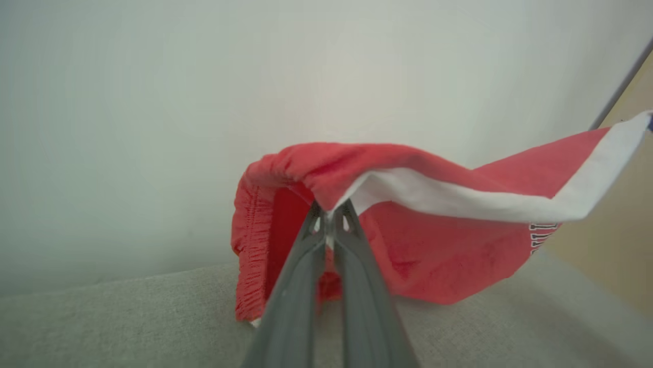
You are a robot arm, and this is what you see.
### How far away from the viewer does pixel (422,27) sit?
Somewhere near 0.336 metres.

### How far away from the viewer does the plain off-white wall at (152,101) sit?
Somewhere near 0.225 metres.

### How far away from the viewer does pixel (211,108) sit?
Somewhere near 0.254 metres.

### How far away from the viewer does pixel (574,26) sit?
Somewhere near 0.454 metres.

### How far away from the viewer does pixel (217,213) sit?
Somewhere near 0.316 metres.

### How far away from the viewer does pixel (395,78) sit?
Somewhere near 0.356 metres.

